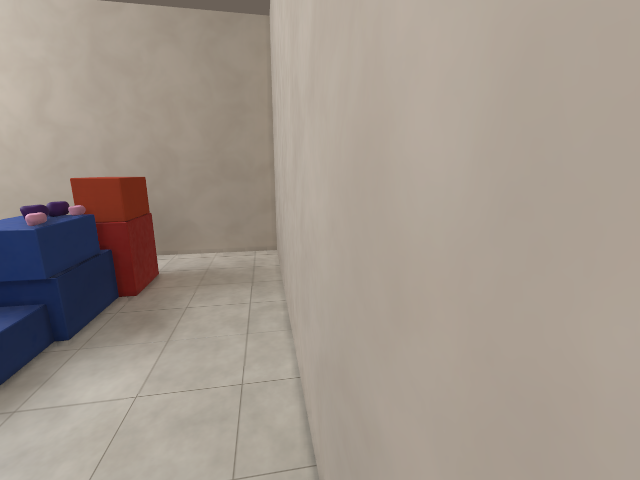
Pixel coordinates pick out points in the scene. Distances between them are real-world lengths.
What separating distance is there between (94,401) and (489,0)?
162.8 centimetres

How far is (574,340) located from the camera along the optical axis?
13.0cm

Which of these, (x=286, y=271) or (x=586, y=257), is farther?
(x=286, y=271)

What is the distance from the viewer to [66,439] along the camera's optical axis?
1.033 meters

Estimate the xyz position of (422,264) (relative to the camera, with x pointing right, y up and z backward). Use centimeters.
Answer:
(8.6, -2.1, -25.5)

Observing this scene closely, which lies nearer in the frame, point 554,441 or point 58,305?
point 554,441

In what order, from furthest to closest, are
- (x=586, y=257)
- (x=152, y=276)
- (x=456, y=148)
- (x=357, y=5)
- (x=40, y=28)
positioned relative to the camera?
(x=40, y=28) → (x=152, y=276) → (x=357, y=5) → (x=456, y=148) → (x=586, y=257)

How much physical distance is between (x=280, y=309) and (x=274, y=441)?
39.90 inches

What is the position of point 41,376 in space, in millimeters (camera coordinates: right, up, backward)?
(-1241, -608, -1351)

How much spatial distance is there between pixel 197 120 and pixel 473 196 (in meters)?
3.414

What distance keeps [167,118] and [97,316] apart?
2044mm

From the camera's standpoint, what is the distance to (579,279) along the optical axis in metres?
0.127

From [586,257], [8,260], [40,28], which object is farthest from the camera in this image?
[40,28]

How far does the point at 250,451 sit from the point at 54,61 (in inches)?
144.35

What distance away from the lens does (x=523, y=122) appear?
151 mm

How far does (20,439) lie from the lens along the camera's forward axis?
103.3 centimetres

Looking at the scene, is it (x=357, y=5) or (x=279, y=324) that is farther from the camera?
(x=279, y=324)

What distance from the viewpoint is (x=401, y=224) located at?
29.1cm

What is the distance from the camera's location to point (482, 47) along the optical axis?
177 millimetres

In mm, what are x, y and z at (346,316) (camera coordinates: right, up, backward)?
(45, -129, -510)

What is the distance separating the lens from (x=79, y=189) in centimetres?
201.6

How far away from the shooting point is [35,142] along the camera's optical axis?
9.457ft

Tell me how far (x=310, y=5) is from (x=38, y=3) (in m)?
3.473
